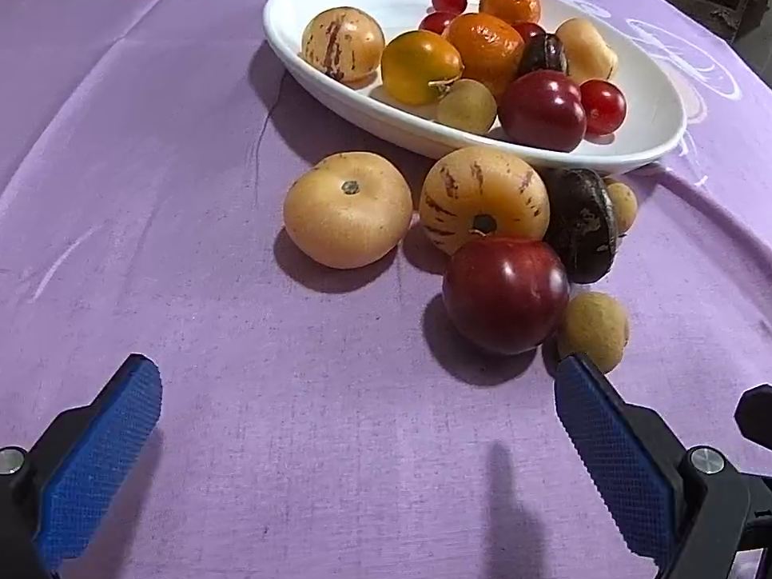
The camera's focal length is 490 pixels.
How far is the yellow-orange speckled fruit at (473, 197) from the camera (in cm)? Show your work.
True span ≈ 4.5 cm
Edge pixels: (419, 207), (544, 186)
Apparent span = √((544 - 419)² + (207 - 186)²) = 127 px
Depth = focal length · true span / apparent span = 490 · 4.5 / 127 = 17.4 cm
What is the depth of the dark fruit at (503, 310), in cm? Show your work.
True span ≈ 3.5 cm
Edge pixels: (499, 354), (511, 237)
Apparent span = √((511 - 499)² + (354 - 237)²) = 118 px
Depth = focal length · true span / apparent span = 490 · 3.5 / 118 = 14.5 cm
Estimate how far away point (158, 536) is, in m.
0.10
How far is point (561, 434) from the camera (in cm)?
13.9
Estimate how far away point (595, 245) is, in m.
0.16
